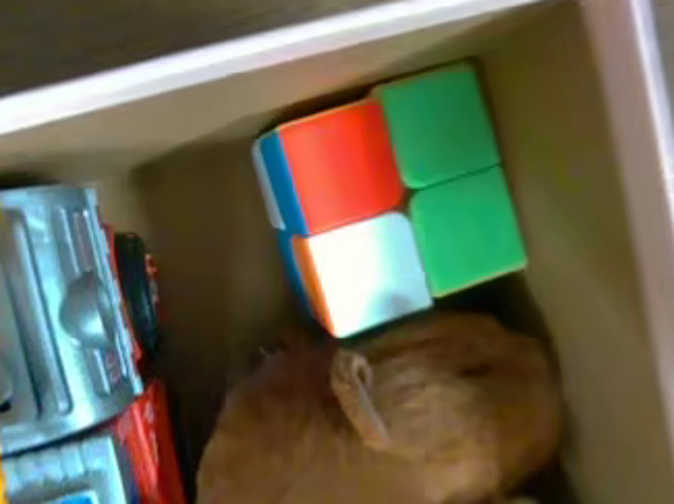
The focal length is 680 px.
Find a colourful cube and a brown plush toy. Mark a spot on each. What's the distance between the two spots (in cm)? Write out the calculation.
Colourful cube: pixel (330, 185), depth ≈ 14.9 cm
Brown plush toy: pixel (382, 434), depth ≈ 14.4 cm
Offset in the image plane ≈ 5.5 cm
Depth offset = 14.9 - 14.4 = 0.5 cm
Total distance = √(offset in the image plane² + depth offset²) = √(5.5² + 0.5²) = 5.5 cm
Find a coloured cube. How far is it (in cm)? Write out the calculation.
Pixel: (359, 264)
Edge pixels: (307, 290), (418, 259)
Span in pixels = √((418 - 307)² + (290 - 259)²) = 115 px
Physical span ≈ 2.6 cm
Distance = focal length · physical span / span in pixels = 680 · 2.6 / 115 = 15.4 cm
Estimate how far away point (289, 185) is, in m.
0.149
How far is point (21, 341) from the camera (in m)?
0.127
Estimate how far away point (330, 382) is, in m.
0.149
